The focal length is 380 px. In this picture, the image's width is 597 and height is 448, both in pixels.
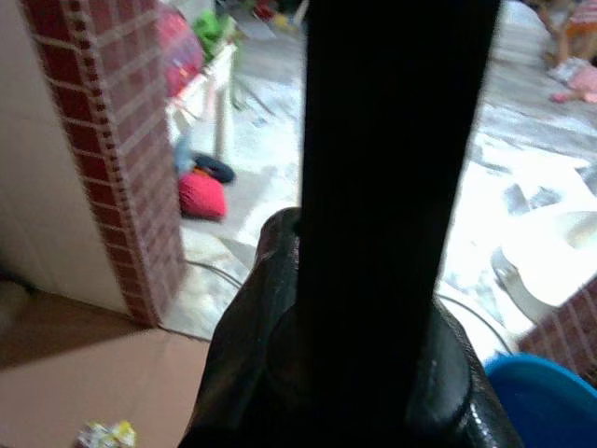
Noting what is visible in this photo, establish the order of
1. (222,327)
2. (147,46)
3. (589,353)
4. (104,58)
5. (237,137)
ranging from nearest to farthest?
(222,327), (104,58), (147,46), (589,353), (237,137)

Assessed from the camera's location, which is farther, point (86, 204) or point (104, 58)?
point (86, 204)

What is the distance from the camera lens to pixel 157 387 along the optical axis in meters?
0.762

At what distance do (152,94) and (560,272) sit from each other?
3.561 ft

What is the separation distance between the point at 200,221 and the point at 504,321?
33.27 inches

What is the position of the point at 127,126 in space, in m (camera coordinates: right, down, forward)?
(-0.247, -0.138, 0.547)

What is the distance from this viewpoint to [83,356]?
783 millimetres

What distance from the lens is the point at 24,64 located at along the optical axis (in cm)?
47.1

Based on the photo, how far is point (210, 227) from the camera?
105.8cm

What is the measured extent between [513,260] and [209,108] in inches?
35.31

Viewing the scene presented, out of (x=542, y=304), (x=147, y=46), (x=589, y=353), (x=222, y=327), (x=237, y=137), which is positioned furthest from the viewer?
(x=237, y=137)

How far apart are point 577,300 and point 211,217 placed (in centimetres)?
89.9

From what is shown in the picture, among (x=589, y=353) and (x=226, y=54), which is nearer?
(x=589, y=353)

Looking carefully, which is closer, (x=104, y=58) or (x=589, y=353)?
(x=104, y=58)

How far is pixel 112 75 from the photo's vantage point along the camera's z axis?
1.604 feet

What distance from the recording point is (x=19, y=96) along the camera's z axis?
0.508 meters

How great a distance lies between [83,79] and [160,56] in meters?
0.166

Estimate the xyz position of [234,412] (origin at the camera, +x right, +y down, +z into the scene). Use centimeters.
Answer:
(-1.0, 3.1, 6.1)

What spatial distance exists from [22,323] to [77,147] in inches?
19.86

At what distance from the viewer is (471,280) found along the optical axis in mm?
1023

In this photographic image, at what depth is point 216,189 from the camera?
3.555 ft

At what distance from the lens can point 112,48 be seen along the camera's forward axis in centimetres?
47.7

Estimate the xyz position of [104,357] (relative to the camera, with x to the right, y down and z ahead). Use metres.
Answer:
(-0.405, 0.284, 0.787)
